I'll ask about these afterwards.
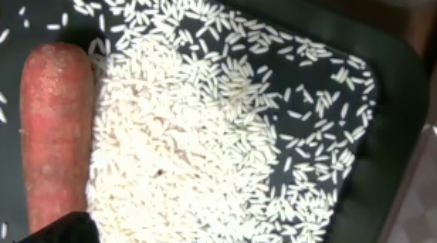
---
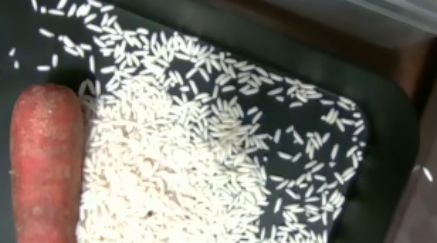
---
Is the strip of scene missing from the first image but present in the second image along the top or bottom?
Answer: top
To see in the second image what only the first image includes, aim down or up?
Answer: down
